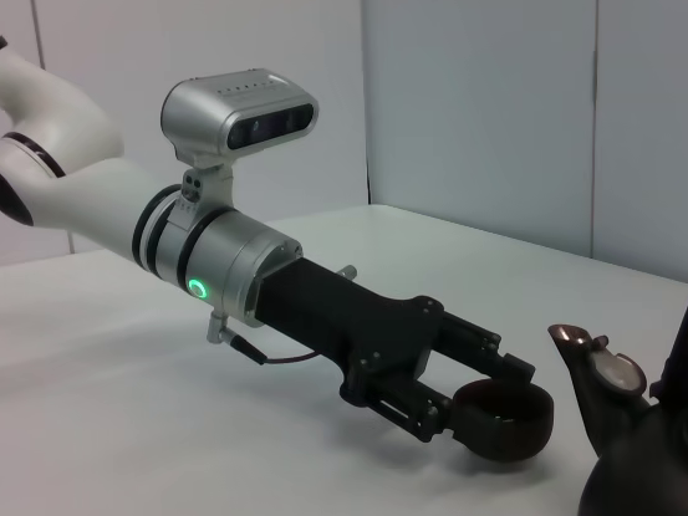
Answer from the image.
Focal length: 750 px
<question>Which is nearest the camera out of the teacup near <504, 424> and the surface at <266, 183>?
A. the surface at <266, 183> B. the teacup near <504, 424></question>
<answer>B</answer>
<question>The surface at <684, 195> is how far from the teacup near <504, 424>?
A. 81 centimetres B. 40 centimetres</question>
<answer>B</answer>
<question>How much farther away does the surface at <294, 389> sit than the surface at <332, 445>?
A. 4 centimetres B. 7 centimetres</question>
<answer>B</answer>
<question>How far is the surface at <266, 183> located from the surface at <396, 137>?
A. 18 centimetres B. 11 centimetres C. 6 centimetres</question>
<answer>A</answer>
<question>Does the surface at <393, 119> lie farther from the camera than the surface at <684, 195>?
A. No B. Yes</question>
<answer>B</answer>
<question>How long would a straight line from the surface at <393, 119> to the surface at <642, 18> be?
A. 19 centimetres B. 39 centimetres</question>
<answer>B</answer>
